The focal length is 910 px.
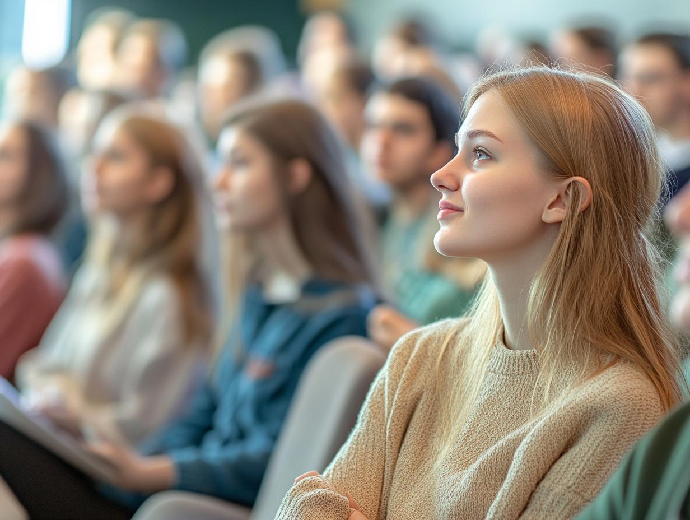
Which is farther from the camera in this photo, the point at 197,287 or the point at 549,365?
the point at 197,287

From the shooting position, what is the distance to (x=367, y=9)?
784cm

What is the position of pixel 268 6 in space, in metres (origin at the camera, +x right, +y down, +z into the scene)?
(-0.69, -2.30, 8.27)

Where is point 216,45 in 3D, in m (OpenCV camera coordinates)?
(-0.79, -1.32, 5.61)

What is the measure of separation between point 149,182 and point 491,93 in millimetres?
1531

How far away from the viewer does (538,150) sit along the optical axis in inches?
41.7

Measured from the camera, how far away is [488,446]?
1.07 meters

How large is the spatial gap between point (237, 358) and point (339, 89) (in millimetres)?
2212

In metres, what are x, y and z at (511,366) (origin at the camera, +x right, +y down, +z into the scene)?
(0.20, 0.13, 1.10)

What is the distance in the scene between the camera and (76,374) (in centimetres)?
235

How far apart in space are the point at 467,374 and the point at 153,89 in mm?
4395

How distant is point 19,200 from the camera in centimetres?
279

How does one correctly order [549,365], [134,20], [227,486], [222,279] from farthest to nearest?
1. [134,20]
2. [222,279]
3. [227,486]
4. [549,365]

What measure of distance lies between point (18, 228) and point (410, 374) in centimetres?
191

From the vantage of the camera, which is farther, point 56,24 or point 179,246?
point 56,24

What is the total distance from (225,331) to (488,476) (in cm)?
114

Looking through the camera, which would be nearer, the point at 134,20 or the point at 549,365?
the point at 549,365

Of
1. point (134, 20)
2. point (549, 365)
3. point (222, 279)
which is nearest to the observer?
point (549, 365)

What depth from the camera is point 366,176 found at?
323cm

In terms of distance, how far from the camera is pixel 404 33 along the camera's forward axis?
16.9ft

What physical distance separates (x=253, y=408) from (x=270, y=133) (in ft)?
2.05

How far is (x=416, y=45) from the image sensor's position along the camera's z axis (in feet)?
16.3

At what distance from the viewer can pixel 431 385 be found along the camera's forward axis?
1167mm
